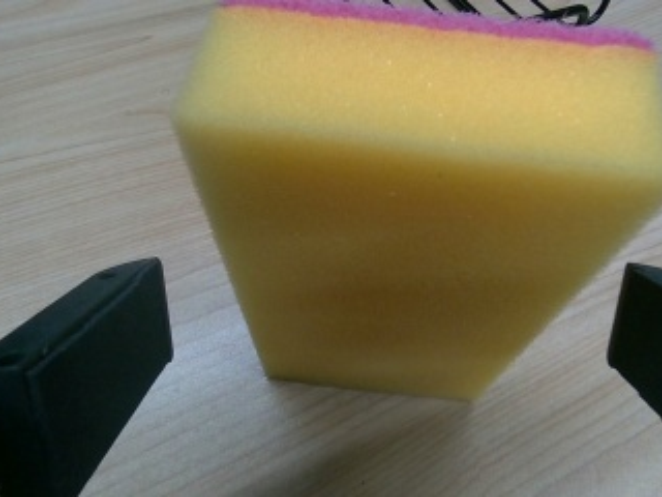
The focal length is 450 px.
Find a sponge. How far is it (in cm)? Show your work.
Pixel: (423, 195)
Endpoints: (195, 178), (639, 226)
Size in the image = sqrt((639 - 195)**2 + (226 - 178)**2) = 447 px
Real size ~ 6.6 cm
Distance from the camera = focal length * real size / size in the image = 450 * 6.6 / 447 = 6.6 cm
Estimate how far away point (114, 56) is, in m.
0.236
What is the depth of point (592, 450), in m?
0.140
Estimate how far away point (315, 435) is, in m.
0.140
